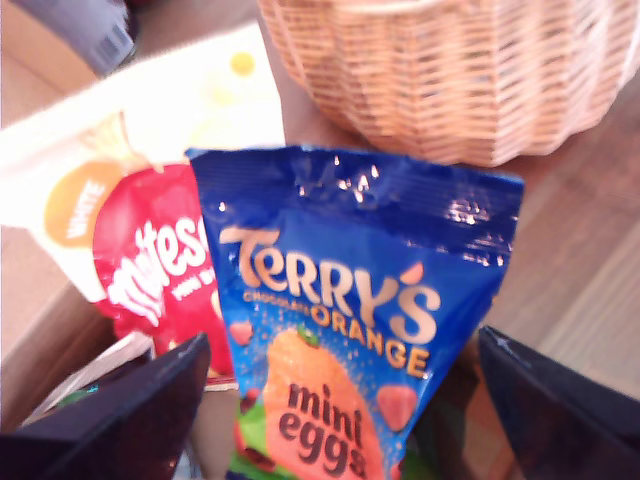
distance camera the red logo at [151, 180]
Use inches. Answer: The depth is 7.6 in.
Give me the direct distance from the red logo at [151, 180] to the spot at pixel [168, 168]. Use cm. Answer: Estimated: 1.0 cm.
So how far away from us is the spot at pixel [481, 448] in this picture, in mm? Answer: Around 198 mm.
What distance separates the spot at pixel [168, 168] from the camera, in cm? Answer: It's roughly 18.9 cm from the lens.
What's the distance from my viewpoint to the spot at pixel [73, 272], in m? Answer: Close to 0.221 m.
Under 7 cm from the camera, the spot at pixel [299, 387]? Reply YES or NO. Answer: NO
